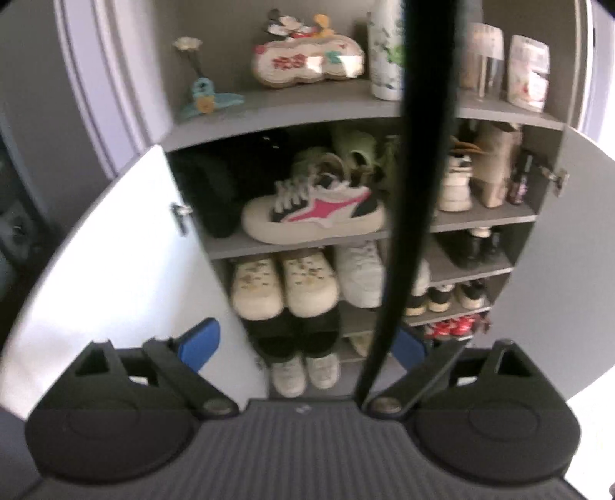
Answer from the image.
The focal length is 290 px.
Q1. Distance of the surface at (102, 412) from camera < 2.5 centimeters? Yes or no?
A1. no

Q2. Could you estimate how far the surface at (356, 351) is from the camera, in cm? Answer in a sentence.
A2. The estimated depth of the surface at (356, 351) from the camera is 92 centimeters.

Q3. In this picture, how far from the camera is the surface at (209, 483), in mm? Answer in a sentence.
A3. The range from the camera to the surface at (209, 483) is 36 millimeters.

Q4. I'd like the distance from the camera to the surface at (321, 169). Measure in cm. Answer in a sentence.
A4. The depth of the surface at (321, 169) is 50 centimeters.

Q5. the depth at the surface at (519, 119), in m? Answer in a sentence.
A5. The surface at (519, 119) appears at a camera distance of 0.36 meters.

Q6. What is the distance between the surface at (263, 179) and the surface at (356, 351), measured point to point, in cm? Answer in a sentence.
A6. The surface at (263, 179) and the surface at (356, 351) sit about 65 centimeters from each other.

